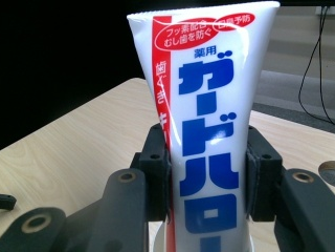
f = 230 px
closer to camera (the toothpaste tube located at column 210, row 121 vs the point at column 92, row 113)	toothpaste tube located at column 210, row 121
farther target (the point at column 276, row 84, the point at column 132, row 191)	point at column 276, row 84
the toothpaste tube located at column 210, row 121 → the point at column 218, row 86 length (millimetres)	12
